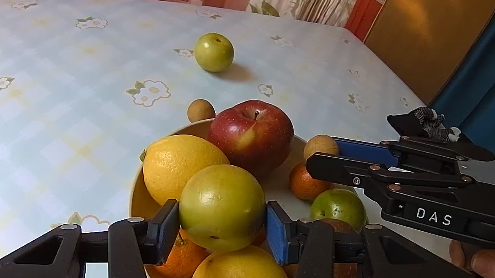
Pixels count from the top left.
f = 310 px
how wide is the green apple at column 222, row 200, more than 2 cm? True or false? True.
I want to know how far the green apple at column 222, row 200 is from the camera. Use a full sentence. The green apple at column 222, row 200 lies at roughly 13.2 cm from the camera.
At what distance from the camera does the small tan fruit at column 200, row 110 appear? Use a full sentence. Along the camera's viewing axis, the small tan fruit at column 200, row 110 is 28.5 cm out.
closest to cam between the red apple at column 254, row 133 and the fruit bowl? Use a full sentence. Of the red apple at column 254, row 133 and the fruit bowl, the camera is closer to the red apple.
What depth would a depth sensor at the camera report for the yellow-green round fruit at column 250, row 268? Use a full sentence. Measured from the camera, the yellow-green round fruit at column 250, row 268 is 13.9 cm away.
